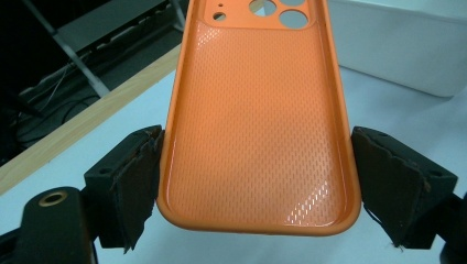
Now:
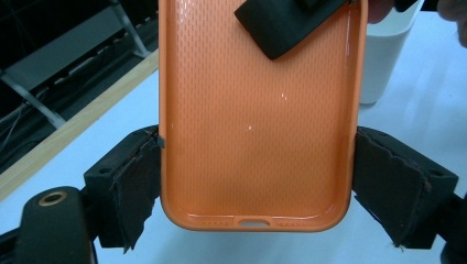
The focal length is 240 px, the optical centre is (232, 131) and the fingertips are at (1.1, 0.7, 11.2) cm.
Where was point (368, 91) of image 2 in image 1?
[443, 83]
